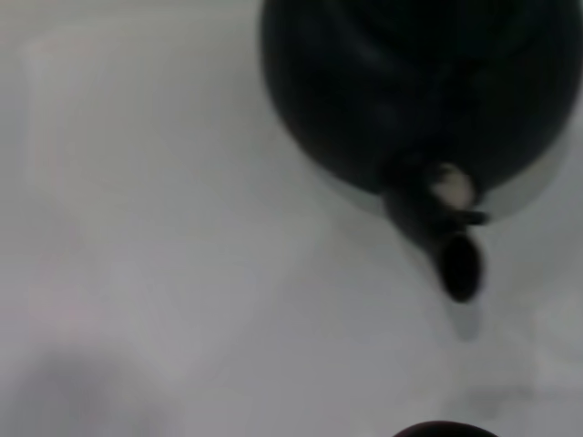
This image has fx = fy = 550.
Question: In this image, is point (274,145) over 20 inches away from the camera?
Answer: no

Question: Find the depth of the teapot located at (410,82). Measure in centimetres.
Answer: about 17.5 centimetres

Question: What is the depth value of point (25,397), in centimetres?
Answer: about 21.4 centimetres

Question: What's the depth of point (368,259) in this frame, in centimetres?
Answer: about 23.9 centimetres

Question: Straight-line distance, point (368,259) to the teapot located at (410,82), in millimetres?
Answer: about 88 millimetres

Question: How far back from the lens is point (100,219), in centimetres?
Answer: about 23.5 centimetres

